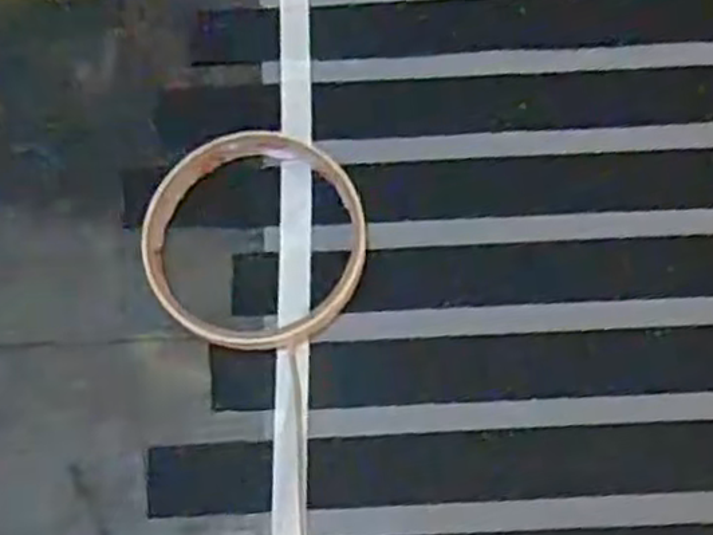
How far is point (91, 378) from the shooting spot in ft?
1.136

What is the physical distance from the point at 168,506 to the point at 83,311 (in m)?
0.080

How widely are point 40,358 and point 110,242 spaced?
0.051m

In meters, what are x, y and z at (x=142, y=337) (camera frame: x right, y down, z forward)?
(-0.080, 0.026, 0.350)

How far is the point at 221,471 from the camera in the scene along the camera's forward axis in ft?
1.104

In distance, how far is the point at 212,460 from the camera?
338mm

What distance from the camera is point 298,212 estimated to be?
367 millimetres

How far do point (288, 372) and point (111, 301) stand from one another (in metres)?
0.073

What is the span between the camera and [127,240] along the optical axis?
0.364 meters

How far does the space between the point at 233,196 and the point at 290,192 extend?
2.2 centimetres

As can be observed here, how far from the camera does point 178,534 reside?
0.329m

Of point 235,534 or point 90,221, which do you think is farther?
point 90,221

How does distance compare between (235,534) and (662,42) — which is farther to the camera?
(662,42)

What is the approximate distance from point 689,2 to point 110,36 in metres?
0.245

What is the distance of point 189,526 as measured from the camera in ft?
1.083

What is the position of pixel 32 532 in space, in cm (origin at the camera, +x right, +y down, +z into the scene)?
(-11.3, 9.3, 32.7)

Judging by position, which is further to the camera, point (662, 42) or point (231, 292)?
point (662, 42)

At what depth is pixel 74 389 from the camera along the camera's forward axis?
0.345 m

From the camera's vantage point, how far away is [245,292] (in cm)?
35.6

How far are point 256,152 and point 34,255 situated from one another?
0.310 feet

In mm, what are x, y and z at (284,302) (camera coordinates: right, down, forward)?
(-27, 13, 355)
